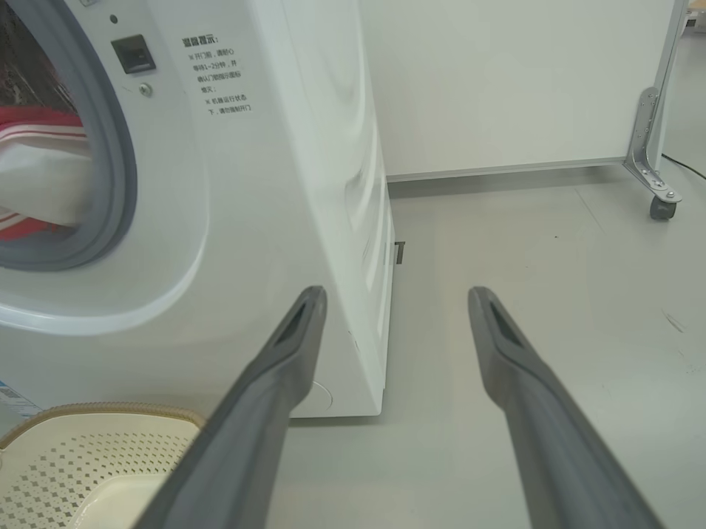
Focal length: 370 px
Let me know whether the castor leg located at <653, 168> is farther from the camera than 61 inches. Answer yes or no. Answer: No
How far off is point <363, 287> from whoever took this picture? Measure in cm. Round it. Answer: Close to 41 centimetres.
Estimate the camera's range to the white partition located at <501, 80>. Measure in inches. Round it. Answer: That's 28 inches.
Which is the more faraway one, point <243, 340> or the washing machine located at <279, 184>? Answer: Point <243, 340> lies farther out.
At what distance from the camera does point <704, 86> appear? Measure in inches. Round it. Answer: It's about 47 inches away.
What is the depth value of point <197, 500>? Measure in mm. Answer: Depth: 53 millimetres.
